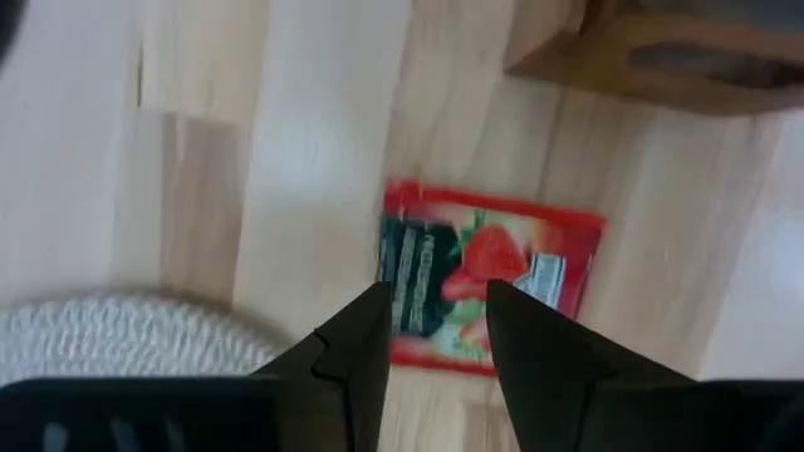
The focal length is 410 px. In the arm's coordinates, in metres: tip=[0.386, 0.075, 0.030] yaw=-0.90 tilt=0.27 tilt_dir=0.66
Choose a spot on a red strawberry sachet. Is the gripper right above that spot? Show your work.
Red strawberry sachet: pixel (461, 239)
Where the gripper would land: (434, 279)
Error right in the picture ≈ 0.008 m
Error up in the picture ≈ 0.014 m
Picture right, in the arm's axes = (cos(yaw), sin(yaw)) = (cos(-0.90), sin(-0.90)) = (0.622, -0.783)
Picture up, in the arm's axes = (-sin(yaw), cos(yaw)) = (0.783, 0.622)
Move = error right · picture right + error up · picture up = 0.008 · (0.622, -0.783) + 0.014 · (0.783, 0.622) = (0.016, 0.002) m
Goal = tip + move = (0.386, 0.075) + (0.016, 0.002) = (0.402, 0.077) m
Length of the move = √(0.016² + 0.002²) = 0.016 m
Lined up (within 0.02 m)? 0.016 < 0.02, so yes
